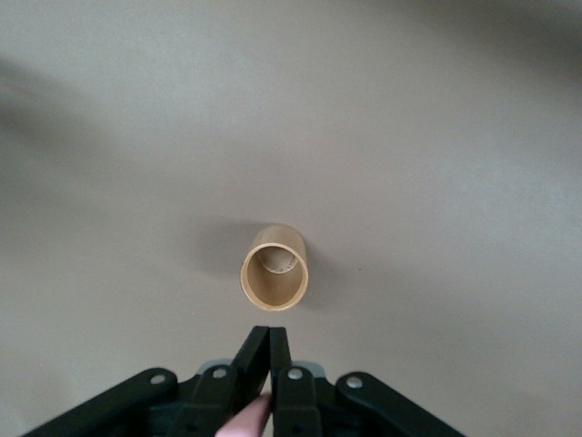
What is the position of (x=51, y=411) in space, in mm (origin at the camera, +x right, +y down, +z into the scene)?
(-420, 333, 606)

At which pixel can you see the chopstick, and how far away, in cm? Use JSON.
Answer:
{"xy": [247, 421], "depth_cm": 10.8}

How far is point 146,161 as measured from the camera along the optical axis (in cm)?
51.4

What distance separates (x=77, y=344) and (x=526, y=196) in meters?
0.745

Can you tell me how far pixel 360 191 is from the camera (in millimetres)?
522

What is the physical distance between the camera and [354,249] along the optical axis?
540 millimetres

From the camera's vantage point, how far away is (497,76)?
0.488 meters

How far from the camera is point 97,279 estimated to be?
1.808ft

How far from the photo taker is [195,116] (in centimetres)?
50.1

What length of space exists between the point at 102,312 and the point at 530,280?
0.683 metres

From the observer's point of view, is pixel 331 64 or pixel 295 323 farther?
pixel 295 323

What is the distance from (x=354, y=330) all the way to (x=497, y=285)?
0.776ft

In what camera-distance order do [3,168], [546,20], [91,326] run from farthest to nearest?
[91,326], [3,168], [546,20]

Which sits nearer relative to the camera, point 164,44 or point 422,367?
point 164,44

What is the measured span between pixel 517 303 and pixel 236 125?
0.517m

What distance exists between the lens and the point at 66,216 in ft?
1.743

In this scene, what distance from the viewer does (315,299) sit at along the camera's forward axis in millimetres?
556

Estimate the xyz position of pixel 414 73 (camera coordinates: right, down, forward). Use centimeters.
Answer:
(16.9, -20.4, 48.8)
